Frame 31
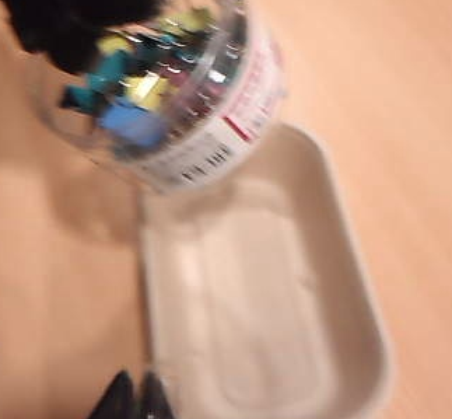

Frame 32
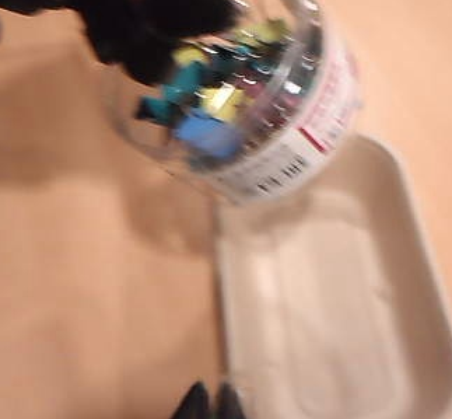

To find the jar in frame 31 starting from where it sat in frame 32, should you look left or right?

left

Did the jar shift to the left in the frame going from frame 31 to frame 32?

no

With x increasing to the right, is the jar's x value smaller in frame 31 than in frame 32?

yes

